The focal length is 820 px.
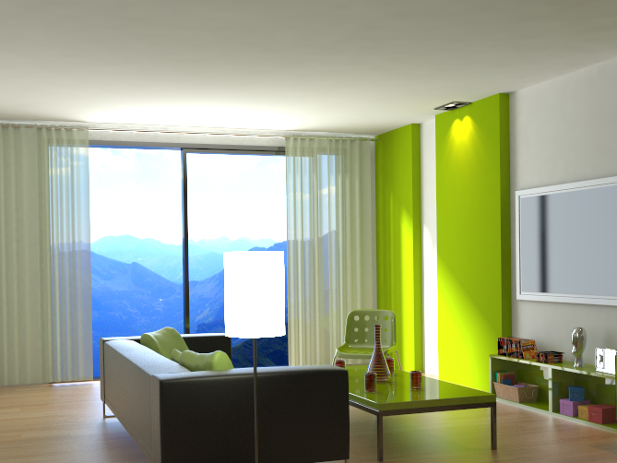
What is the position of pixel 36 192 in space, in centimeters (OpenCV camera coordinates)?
(-269, -39, 805)

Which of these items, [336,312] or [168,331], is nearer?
[168,331]

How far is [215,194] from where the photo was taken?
594 inches

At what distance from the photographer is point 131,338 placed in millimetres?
6226

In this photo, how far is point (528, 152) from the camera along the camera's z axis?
701 centimetres

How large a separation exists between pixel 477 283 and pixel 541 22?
297cm

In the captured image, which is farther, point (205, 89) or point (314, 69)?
point (205, 89)

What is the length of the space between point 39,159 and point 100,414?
2.96 m

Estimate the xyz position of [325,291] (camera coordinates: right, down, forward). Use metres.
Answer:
(0.18, 0.68, 9.13)

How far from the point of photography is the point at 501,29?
17.3ft

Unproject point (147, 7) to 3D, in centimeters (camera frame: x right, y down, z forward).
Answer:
(-91, -126, 465)

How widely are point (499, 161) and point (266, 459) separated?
4.04 metres

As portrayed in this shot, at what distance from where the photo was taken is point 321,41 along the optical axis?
17.9 feet

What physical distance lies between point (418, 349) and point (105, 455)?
438cm

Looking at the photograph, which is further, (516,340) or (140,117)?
(140,117)

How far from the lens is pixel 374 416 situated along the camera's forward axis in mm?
6222

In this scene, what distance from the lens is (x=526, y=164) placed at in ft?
23.1

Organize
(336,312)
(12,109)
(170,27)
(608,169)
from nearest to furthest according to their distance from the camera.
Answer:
(170,27)
(608,169)
(12,109)
(336,312)

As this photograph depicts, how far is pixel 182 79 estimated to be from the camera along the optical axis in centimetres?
646

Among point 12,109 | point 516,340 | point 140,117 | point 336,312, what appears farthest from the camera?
point 336,312

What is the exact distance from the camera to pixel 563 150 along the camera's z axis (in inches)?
259

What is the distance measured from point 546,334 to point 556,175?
50.9 inches

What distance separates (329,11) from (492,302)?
3477 millimetres
